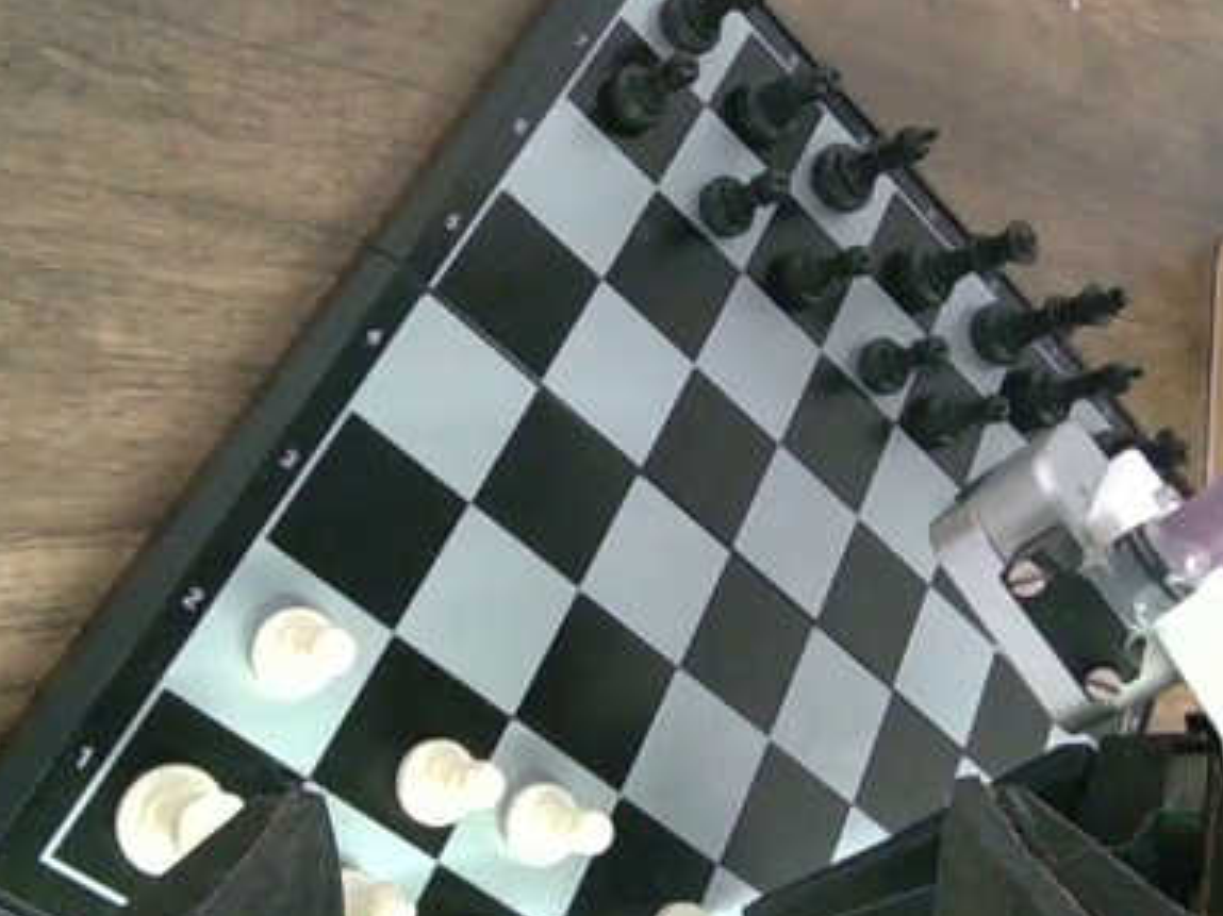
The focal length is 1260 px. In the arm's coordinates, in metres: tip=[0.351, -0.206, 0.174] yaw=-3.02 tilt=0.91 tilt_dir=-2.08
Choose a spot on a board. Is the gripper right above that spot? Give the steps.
Board: at (605, 502)
Going straight down, the gripper lands at: (118, 800)
Offset right in the image ≈ 0.100 m
Offset up in the image ≈ 0.061 m
Image right, in the arm's axes = (cos(yaw), sin(yaw)) = (cos(-3.02), sin(-3.02)) = (-0.993, -0.121)
Image up, in the arm's axes = (-sin(yaw), cos(yaw)) = (0.121, -0.993)
Move = offset right × image right + offset up × image up = 0.100 × (-0.993, -0.121) + 0.061 × (0.121, -0.993) = (-0.092, -0.073) m
Goal = tip + move = (0.351, -0.206) + (-0.092, -0.073) = (0.259, -0.279) m
Distance to move = √((-0.092)² + (-0.073)²) = 0.117 m
Lined up (within 0.02 m)? 0.117 ≥ 0.02, so no
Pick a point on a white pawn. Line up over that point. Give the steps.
White pawn: at (442, 783)
Going straight down, the gripper lands at: (118, 800)
Offset right in the image ≈ 0.058 m
Offset up in the image ≈ 0.002 m
Image right, in the arm's axes = (cos(yaw), sin(yaw)) = (cos(-3.02), sin(-3.02)) = (-0.993, -0.121)
Image up, in the arm's axes = (-sin(yaw), cos(yaw)) = (0.121, -0.993)
Move = offset right × image right + offset up × image up = 0.058 × (-0.993, -0.121) + 0.002 × (0.121, -0.993) = (-0.057, -0.009) m
Goal = tip + move = (0.351, -0.206) + (-0.057, -0.009) = (0.294, -0.215) m
Distance to move = √((-0.057)² + (-0.009)²) = 0.058 m
Lined up before the move (within 0.02 m)? 0.058 ≥ 0.02, so no
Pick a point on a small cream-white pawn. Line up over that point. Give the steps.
Small cream-white pawn: at (170, 805)
Going straight down, the gripper lands at: (118, 800)
Offset right in the image ≈ 0.007 m
Offset up in the image ≈ -0.001 m
Image right, in the arm's axes = (cos(yaw), sin(yaw)) = (cos(-3.02), sin(-3.02)) = (-0.993, -0.121)
Image up, in the arm's axes = (-sin(yaw), cos(yaw)) = (0.121, -0.993)
Move = offset right × image right + offset up × image up = 0.007 × (-0.993, -0.121) + (-0.001) × (0.121, -0.993) = (-0.007, 0.000) m
Goal = tip + move = (0.351, -0.206) + (-0.007, 0.000) = (0.344, -0.206) m
Distance to move = √((-0.007)² + 0.000²) = 0.007 m
Lined up before the move (within 0.02 m)? 0.007 < 0.02, so yes
